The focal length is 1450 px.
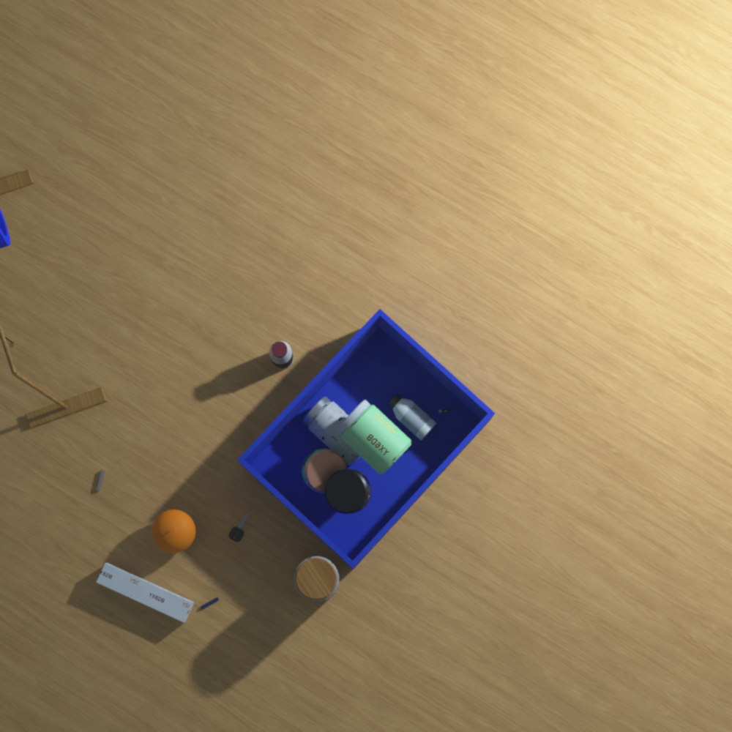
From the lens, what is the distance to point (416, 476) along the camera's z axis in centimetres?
287.1

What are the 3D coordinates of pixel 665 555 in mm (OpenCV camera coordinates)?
(587, 371, 2851)

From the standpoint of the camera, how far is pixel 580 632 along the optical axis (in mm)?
2826

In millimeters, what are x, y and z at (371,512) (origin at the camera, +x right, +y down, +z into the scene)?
(11, 288, 2860)

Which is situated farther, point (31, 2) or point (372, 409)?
point (31, 2)

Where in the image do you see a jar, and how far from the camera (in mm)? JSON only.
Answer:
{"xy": [373, 437], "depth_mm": 2729}

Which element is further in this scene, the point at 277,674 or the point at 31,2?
the point at 31,2

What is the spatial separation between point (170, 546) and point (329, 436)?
0.369 meters

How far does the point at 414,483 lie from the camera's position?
112.95 inches

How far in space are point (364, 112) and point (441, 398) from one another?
616 mm

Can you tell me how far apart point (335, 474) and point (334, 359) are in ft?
0.724

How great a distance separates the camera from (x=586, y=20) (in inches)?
119.24

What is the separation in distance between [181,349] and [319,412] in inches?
12.56

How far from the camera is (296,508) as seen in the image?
2.744 meters

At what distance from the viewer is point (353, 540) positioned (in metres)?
2.850

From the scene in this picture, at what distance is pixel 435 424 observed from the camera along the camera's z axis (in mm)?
2860

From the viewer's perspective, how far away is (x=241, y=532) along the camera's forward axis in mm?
2852
